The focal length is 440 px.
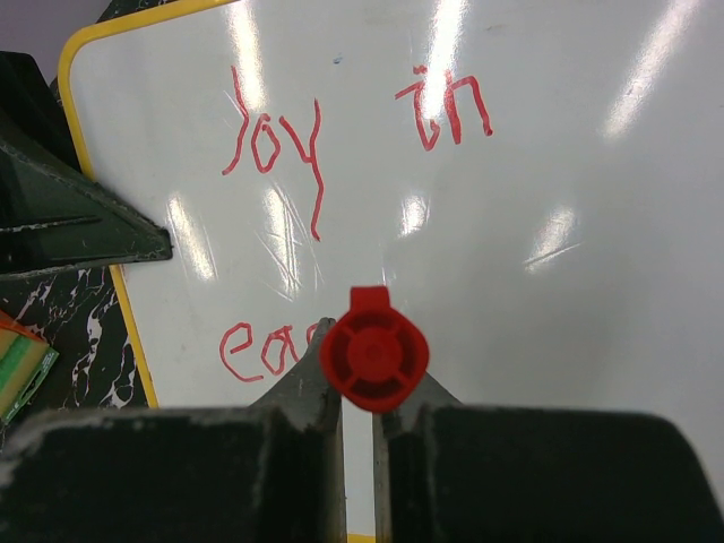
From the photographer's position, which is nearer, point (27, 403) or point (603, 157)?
point (603, 157)

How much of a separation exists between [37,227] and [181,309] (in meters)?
0.076

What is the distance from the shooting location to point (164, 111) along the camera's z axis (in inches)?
8.14

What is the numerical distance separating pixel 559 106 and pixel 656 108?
1.31 inches

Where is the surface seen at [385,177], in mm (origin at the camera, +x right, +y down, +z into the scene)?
(8, -43, 190)

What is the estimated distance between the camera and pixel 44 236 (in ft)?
0.705

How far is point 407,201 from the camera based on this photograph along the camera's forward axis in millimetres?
191

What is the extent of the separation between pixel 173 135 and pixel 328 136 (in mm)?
77

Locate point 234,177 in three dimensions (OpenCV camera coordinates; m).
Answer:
(-0.062, -0.046, 0.206)

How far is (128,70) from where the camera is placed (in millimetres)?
206

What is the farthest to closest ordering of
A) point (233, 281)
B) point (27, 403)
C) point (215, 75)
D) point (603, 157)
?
1. point (27, 403)
2. point (233, 281)
3. point (215, 75)
4. point (603, 157)

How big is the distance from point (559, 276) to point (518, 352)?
3.8 cm

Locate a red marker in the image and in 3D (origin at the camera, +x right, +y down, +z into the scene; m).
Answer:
[373,354], at (0.001, 0.012, 0.066)

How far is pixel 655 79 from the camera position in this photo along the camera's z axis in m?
0.157

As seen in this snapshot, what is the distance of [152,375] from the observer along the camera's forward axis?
249mm

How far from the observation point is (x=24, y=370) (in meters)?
0.384

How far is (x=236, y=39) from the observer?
0.190m

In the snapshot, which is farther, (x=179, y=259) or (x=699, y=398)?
(x=179, y=259)
